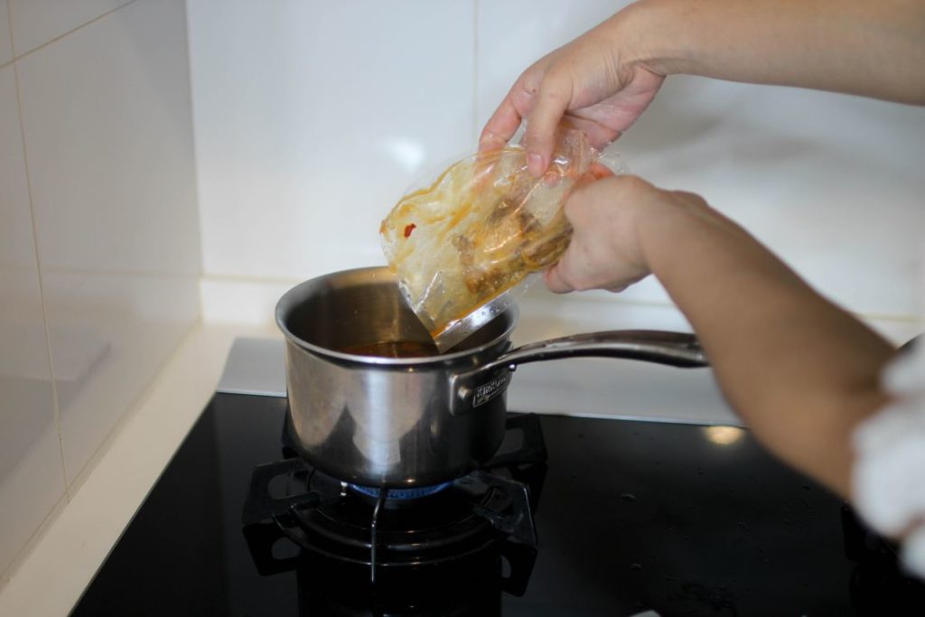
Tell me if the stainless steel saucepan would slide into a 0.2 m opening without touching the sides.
Yes

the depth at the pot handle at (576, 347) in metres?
1.014

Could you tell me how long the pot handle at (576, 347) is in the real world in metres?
0.157

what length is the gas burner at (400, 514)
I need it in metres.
0.210

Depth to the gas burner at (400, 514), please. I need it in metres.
1.139

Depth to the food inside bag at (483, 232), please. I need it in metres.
1.101

